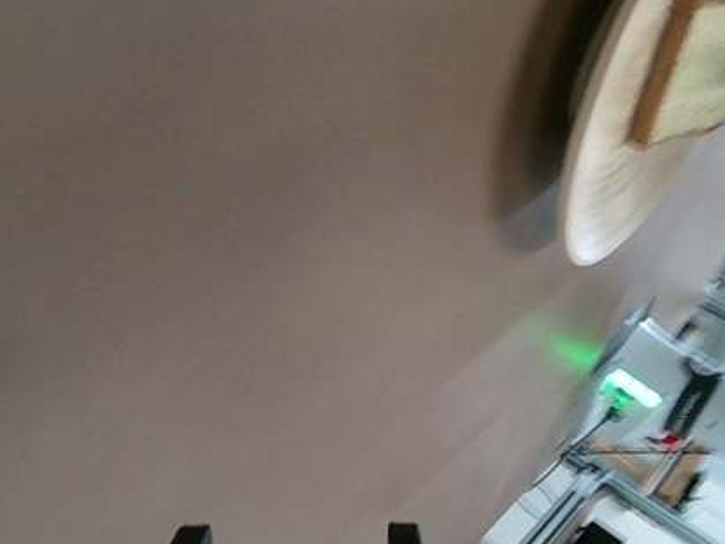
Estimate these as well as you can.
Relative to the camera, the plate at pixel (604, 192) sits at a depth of 0.53 metres.
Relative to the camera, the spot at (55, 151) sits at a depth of 0.20 metres.
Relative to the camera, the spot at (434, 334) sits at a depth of 0.48 metres.
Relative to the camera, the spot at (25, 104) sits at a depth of 0.18 metres.
